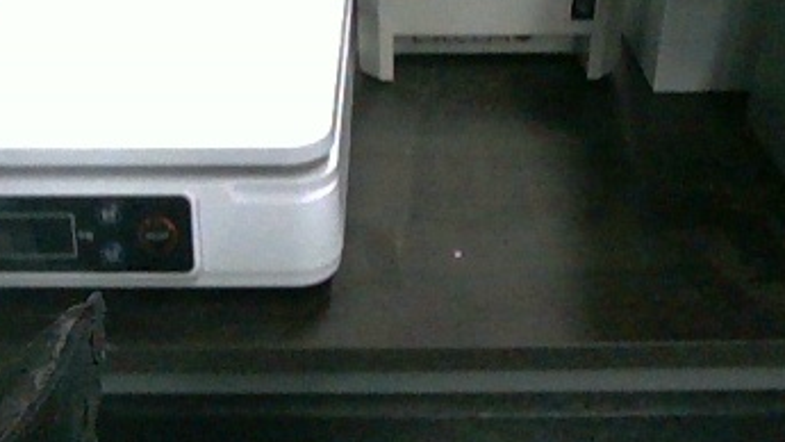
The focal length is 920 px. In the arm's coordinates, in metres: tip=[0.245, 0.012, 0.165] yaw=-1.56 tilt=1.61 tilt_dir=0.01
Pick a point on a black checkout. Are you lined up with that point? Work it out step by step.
Black checkout: at (549, 197)
Where the gripper would land if lowered straight down: below the image
Error right in the image ~ 0.080 m
Error up in the image ~ 0.351 m
Image right, in the arm's axes = (cos(yaw), sin(yaw)) = (cos(-1.56), sin(-1.56)) = (0.011, -1.000)
Image up, in the arm's axes = (-sin(yaw), cos(yaw)) = (1.000, 0.011)
Move = error right * image right + error up * image up = 0.080 * (0.011, -1.000) + 0.351 * (1.000, 0.011) = (0.352, -0.076) m
Target = tip + move = (0.245, 0.012) + (0.352, -0.076) = (0.597, -0.064) m
Distance to move = sqrt(0.352**2 + (-0.076)**2) = 0.360 m
Lined up (within 0.02 m)? 0.360 >= 0.02, so no
